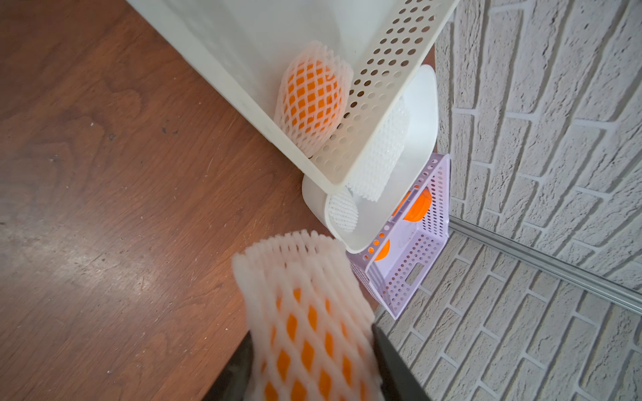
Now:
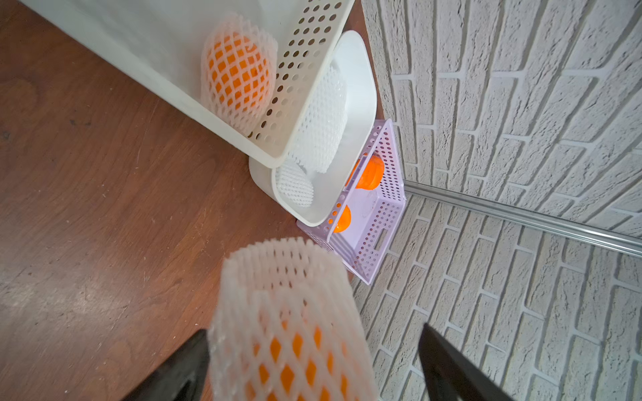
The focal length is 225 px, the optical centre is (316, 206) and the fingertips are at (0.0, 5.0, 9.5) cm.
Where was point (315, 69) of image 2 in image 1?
[387, 101]
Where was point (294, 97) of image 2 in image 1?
[361, 126]
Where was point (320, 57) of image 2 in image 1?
[393, 90]
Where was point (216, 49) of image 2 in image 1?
[298, 76]
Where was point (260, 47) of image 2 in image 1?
[338, 77]
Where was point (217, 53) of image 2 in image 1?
[299, 79]
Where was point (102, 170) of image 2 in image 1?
[177, 175]
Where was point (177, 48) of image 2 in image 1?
[260, 71]
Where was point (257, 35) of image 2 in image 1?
[338, 65]
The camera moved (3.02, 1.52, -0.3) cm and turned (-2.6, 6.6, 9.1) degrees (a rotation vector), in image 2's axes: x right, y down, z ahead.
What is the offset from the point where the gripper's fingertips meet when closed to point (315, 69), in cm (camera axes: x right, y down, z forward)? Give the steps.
Match in image 1: (387, 101)
Lens distortion: small
Corrected for the turn = (387, 101) rotated by (2.6, -6.6, -9.1) degrees = (343, 83)
Shift in x = 343 - 315 = 28 px
Pixels from centre = 343 - 316 = 27 px
Depth = (focal length * move right - pixels from centre * move ahead) / shift = (225 * 3.02 - 27 * (-0.3)) / 28 = (679.5 - (-8.1)) / 28 = 687.6 / 28 = 24.6 cm
Right of the camera ≈ -0.1 cm
Down from the camera ≈ -14.1 cm
Offset = (right, down, depth) - fingertips = (-0.1, -14.1, 24.6) - (0.0, 5.0, 9.5) = (-0.1, -19.1, 15.1) cm
Between the fingers? no
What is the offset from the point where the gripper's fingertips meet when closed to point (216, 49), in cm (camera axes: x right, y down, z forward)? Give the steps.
Match in image 1: (298, 76)
Lens distortion: small
Corrected for the turn = (298, 76) rotated by (2.6, -6.6, -9.1) degrees = (248, 66)
Shift in x = 248 - 216 = 32 px
Pixels from centre = 248 - 316 = -68 px
Depth = (focal length * move right - pixels from centre * move ahead) / shift = (225 * 3.02 - (-68) * (-0.3)) / 32 = (679.5 - 20.4) / 32 = 659.1 / 32 = 20.6 cm
Right of the camera ≈ -9.1 cm
Down from the camera ≈ -13.5 cm
Offset = (right, down, depth) - fingertips = (-9.1, -13.5, 20.6) - (0.0, 5.0, 9.5) = (-9.1, -18.5, 11.1) cm
Between the fingers? no
